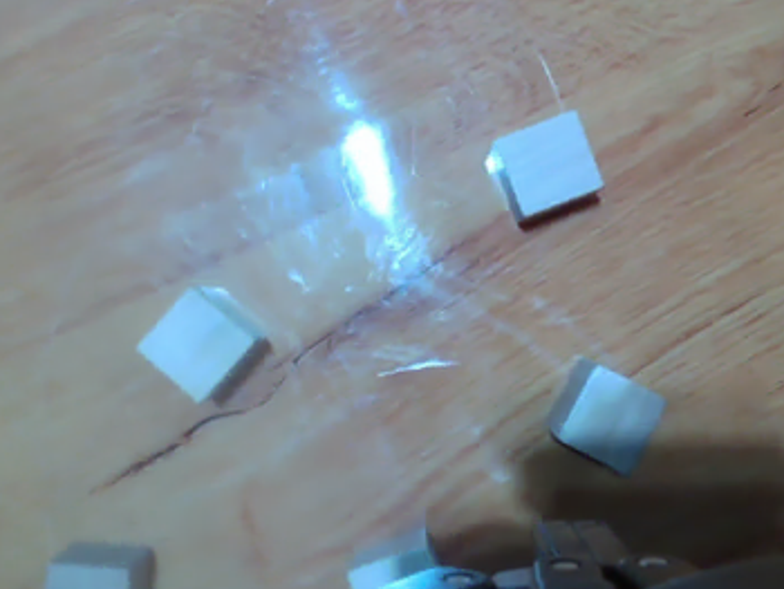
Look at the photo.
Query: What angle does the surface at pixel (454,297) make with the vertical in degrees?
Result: 90
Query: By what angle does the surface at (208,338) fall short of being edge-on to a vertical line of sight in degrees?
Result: 89
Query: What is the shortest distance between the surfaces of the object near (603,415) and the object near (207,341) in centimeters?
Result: 10.3
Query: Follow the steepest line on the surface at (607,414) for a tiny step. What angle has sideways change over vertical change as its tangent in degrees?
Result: 87
